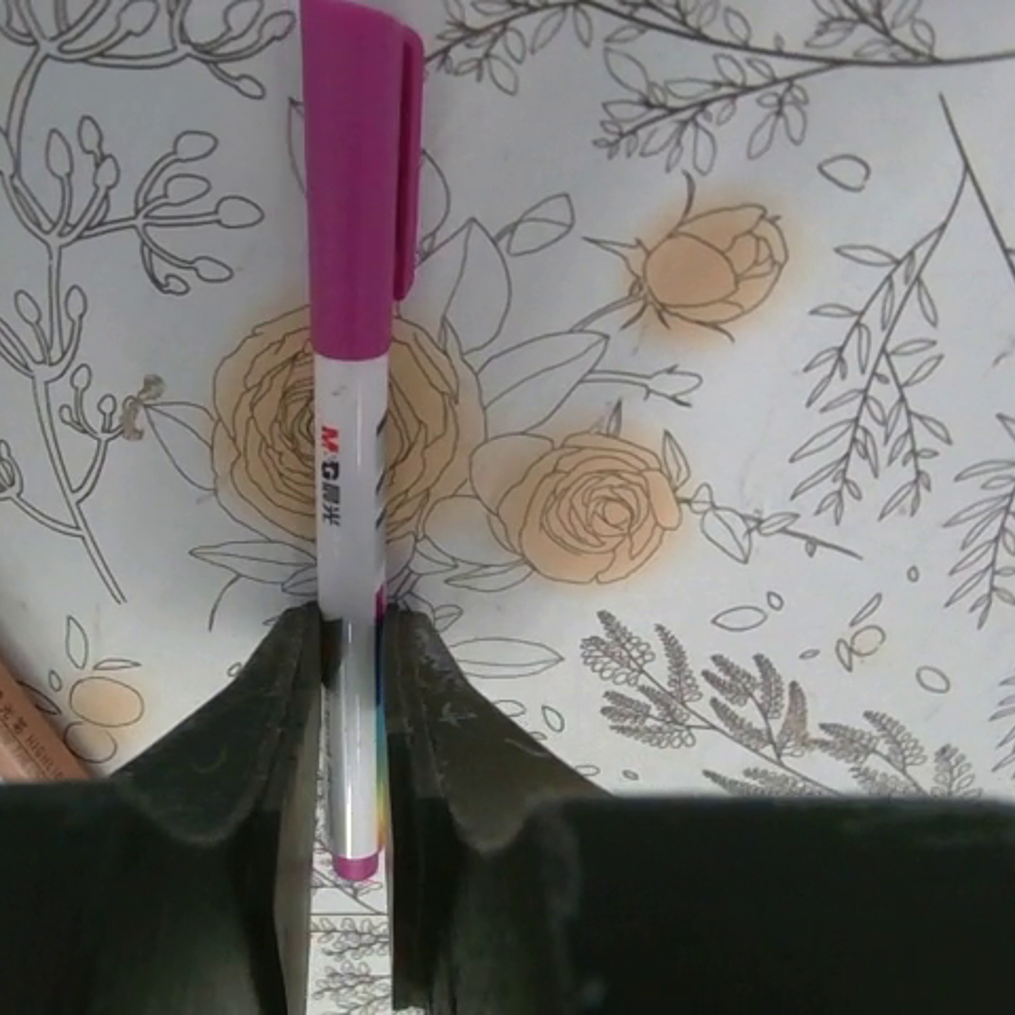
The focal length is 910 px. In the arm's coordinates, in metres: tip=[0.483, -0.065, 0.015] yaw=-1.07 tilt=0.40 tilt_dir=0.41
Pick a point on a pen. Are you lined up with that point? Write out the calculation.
Pen: pixel (362, 51)
Spot straight below the gripper: (363, 631)
Offset right in the image ~ 0.000 m
Offset up in the image ~ 0.085 m
Image right, in the arm's axes = (cos(yaw), sin(yaw)) = (cos(-1.07), sin(-1.07)) = (0.480, -0.877)
Image up, in the arm's axes = (-sin(yaw), cos(yaw)) = (0.877, 0.480)
Move = offset right * image right + offset up * image up = 0.000 * (0.480, -0.877) + 0.085 * (0.877, 0.480) = (0.075, 0.041) m
Goal = tip + move = (0.483, -0.065) + (0.075, 0.041) = (0.558, -0.024) m
Distance to move = sqrt(0.075**2 + 0.041**2) = 0.085 m
Lined up (within 0.02 m)? 0.085 >= 0.02, so no
